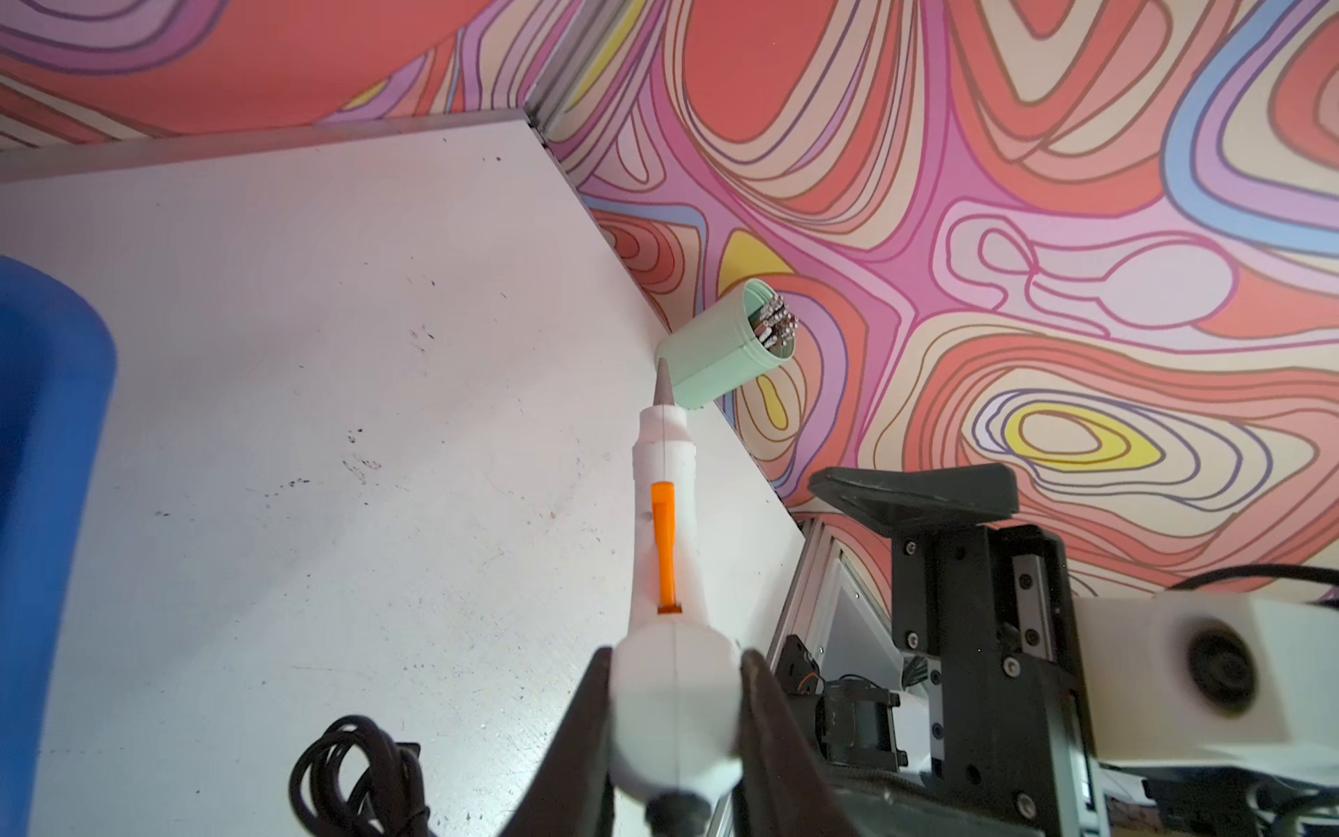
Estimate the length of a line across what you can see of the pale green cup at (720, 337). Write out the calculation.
Physical size ≈ 9.8 cm
Edges: (706, 310), (744, 383)
Size in the image = √((744 − 706)² + (383 − 310)²) = 82 px
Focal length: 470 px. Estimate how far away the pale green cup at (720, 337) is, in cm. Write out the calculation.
Depth = focal length × physical size / size in the image = 470 × 9.8 / 82 = 56.2 cm
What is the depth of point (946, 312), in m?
0.555
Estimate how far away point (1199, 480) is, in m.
0.519
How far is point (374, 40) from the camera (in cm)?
42.3
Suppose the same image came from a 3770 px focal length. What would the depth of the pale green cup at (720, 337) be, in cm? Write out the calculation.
Depth = focal length × physical size / size in the image = 3770 × 9.8 / 82 = 450.6 cm
